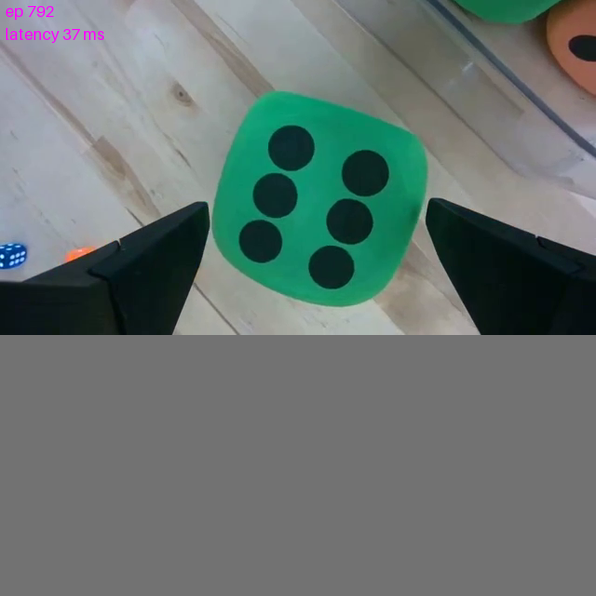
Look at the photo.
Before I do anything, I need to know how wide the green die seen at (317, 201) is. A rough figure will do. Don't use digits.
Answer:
eight centimetres
